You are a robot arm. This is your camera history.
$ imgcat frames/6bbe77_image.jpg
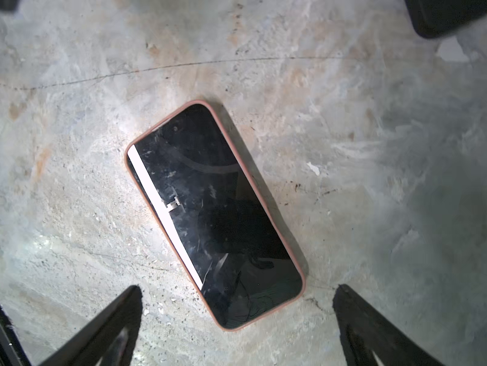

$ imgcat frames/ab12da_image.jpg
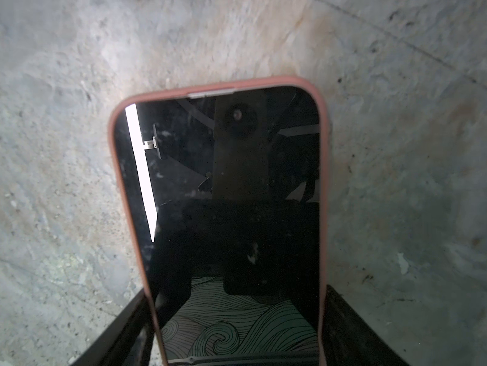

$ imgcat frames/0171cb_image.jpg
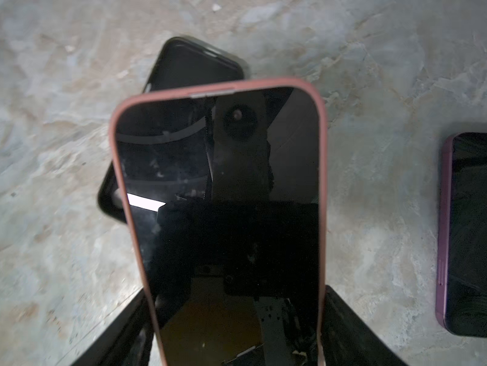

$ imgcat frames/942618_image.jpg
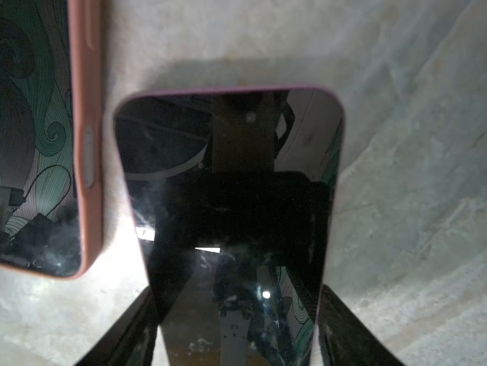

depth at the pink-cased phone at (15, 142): 64 mm
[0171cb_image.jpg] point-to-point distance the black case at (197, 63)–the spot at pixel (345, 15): 130 mm
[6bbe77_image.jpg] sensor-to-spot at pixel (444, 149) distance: 145 mm
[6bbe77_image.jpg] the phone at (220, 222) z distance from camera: 148 mm
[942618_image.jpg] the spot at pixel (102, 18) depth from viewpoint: 60 mm
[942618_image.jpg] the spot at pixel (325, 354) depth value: 80 mm
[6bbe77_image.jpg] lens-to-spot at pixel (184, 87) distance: 150 mm
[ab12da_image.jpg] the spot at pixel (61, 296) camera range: 94 mm
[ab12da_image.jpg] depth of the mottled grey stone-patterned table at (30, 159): 78 mm
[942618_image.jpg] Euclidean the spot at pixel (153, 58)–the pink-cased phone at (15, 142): 52 mm
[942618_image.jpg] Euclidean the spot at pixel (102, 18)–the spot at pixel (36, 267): 92 mm
